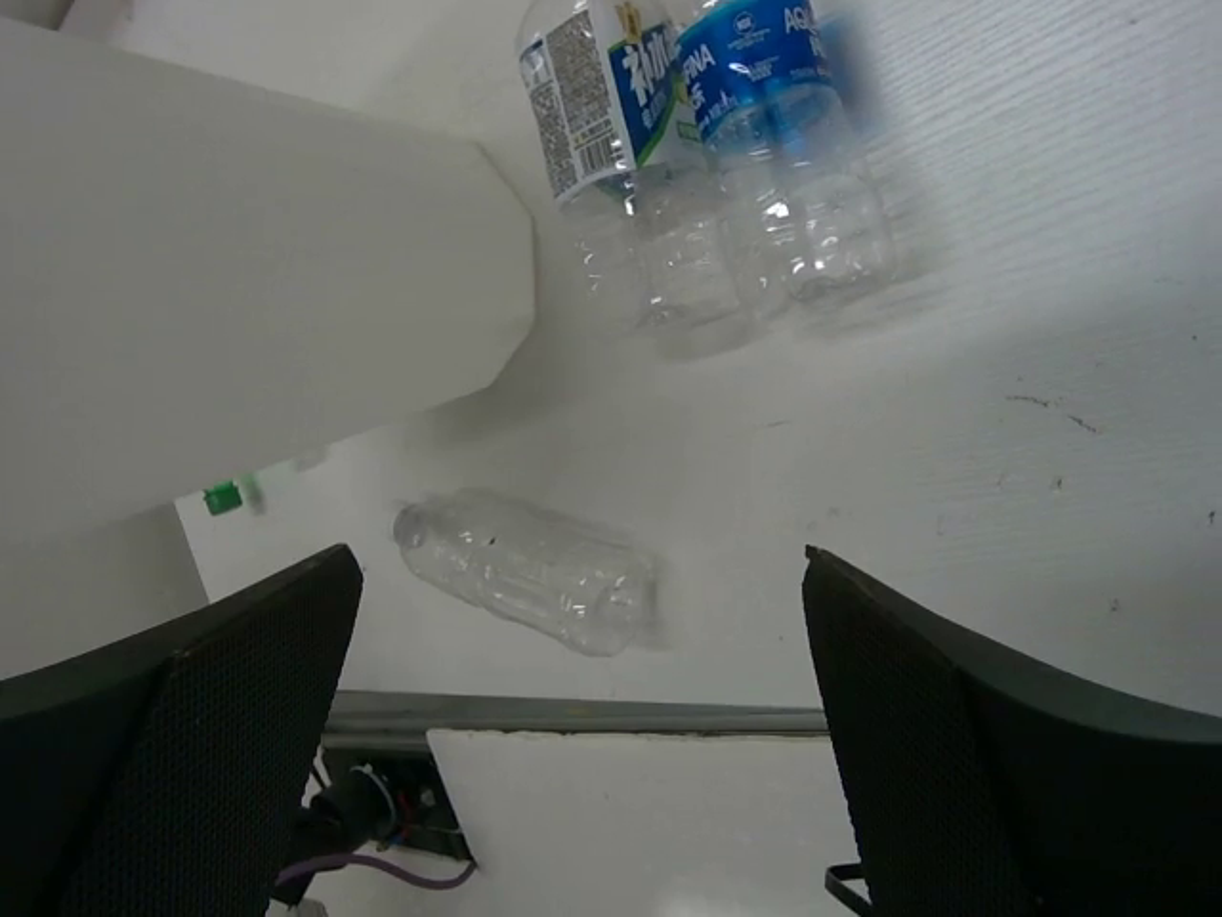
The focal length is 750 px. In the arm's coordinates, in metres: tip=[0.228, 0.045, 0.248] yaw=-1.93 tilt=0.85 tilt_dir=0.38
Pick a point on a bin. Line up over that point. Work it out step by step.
Bin: pixel (249, 287)
Going straight down, the gripper lands at: (920, 384)
Error right in the picture ≈ -0.211 m
Error up in the picture ≈ 0.041 m
Picture right, in the arm's axes = (cos(yaw), sin(yaw)) = (cos(-1.93), sin(-1.93)) = (-0.352, -0.936)
Picture up, in the arm's axes = (-sin(yaw), cos(yaw)) = (0.936, -0.352)
Move = error right * picture right + error up * picture up = -0.211 * (-0.352, -0.936) + 0.041 * (0.936, -0.352) = (0.113, 0.183) m
Target = tip + move = (0.228, 0.045) + (0.113, 0.183) = (0.341, 0.228) m
Length of the move = sqrt(0.113^2 + 0.183^2) = 0.215 m
Lined up already (within 0.02 m)? 0.215 >= 0.02, so no
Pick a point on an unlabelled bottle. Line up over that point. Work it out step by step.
Unlabelled bottle: pixel (529, 570)
Going straight down, the gripper lands at: (920, 384)
Error right in the picture ≈ -0.226 m
Error up in the picture ≈ -0.148 m
Picture right, in the arm's axes = (cos(yaw), sin(yaw)) = (cos(-1.93), sin(-1.93)) = (-0.352, -0.936)
Picture up, in the arm's axes = (-sin(yaw), cos(yaw)) = (0.936, -0.352)
Move = error right * picture right + error up * picture up = -0.226 * (-0.352, -0.936) + (-0.148) * (0.936, -0.352) = (-0.059, 0.264) m
Target = tip + move = (0.228, 0.045) + (-0.059, 0.264) = (0.169, 0.309) m
Length of the move = sqrt((-0.059)^2 + 0.264^2) = 0.271 m
Lined up already (within 0.02 m)? 0.271 >= 0.02, so no
